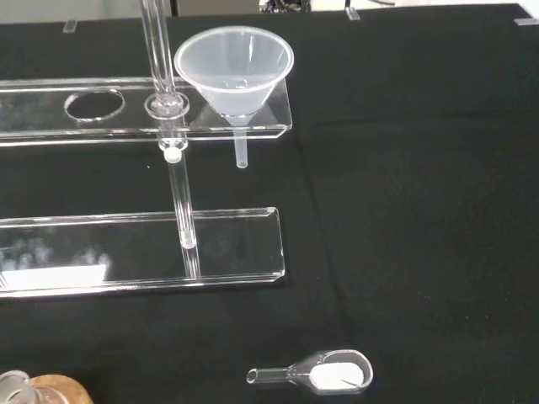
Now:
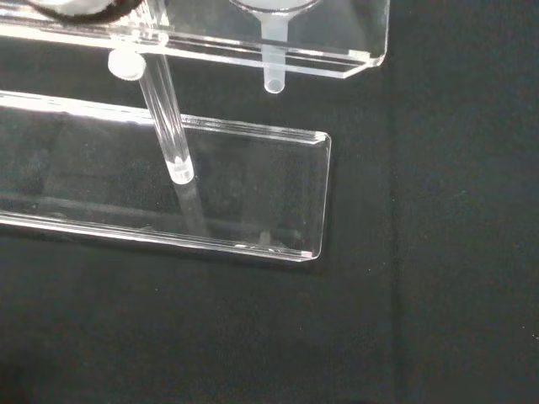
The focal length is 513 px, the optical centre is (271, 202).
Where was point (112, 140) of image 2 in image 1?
[138, 233]
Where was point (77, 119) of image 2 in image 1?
[113, 226]
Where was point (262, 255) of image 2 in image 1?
[249, 281]
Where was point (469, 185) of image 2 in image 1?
[367, 222]
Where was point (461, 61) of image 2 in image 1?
[346, 159]
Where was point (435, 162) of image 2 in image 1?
[344, 213]
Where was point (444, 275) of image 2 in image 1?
[363, 272]
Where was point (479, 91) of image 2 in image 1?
[361, 173]
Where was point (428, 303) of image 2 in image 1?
[357, 289]
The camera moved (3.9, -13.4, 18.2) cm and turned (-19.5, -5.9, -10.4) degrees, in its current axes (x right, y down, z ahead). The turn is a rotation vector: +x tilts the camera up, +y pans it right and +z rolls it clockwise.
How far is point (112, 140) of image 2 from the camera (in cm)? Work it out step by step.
Same point in image 1: (138, 233)
Lens distortion: small
Corrected for the turn = (138, 233) rotated by (19.5, 5.9, 10.4) degrees = (201, 36)
Disparity in y = 36 - 140 = -104 px
Pixels from centre = 36 - 202 = -166 px
Depth = (focal length · move down - pixels from centre · move ahead) / disparity = (513 · (-13.4) - (-166) · 18.2) / (-104) = (-6874.2 - (-3021.2)) / (-104) = -3853 / (-104) = 37.0 cm
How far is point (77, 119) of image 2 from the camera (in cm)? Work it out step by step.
Same point in image 1: (113, 226)
Lens distortion: small
Corrected for the turn = (113, 226) rotated by (19.5, 5.9, 10.4) degrees = (177, 24)
Disparity in x = 177 - 77 = 100 px
Pixels from centre = 177 - 271 = -94 px
Depth = (focal length · move right - pixels from centre · move ahead) / disparity = (513 · 3.9 - (-94) · 18.2) / 100 = (2000.7 - (-1710.8)) / 100 = 3711.5 / 100 = 37.1 cm
